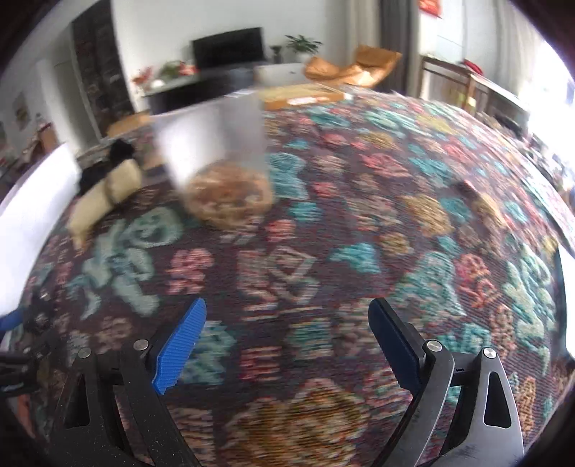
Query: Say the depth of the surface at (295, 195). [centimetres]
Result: Looks like 20.1 cm.
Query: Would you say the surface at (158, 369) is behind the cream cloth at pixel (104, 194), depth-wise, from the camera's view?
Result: no
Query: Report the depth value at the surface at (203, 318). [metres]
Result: Estimated at 0.106 m.
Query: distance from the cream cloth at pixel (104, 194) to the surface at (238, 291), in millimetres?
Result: roughly 198 mm
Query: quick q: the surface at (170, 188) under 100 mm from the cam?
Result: no
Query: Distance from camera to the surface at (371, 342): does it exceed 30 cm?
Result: no
